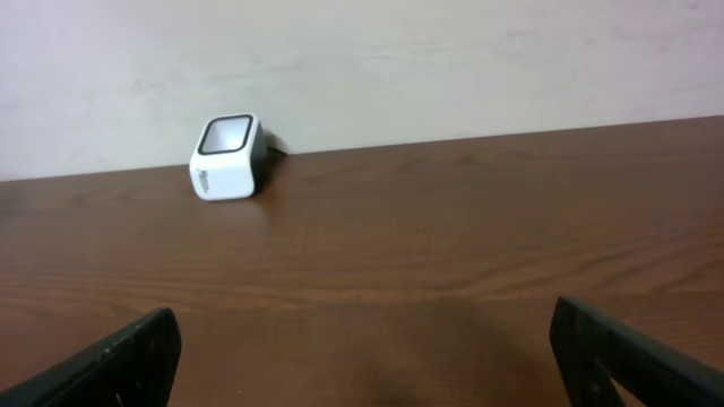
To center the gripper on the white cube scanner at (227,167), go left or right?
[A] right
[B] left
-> B
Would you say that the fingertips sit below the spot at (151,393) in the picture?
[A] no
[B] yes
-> A
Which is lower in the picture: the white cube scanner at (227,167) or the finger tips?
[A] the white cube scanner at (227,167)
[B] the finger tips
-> B
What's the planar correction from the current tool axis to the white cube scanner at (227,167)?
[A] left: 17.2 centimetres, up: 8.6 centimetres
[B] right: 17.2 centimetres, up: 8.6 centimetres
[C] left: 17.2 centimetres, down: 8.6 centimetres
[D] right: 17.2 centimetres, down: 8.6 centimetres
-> C
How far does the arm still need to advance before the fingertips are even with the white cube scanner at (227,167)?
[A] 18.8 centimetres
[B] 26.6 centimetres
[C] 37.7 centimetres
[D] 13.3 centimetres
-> C
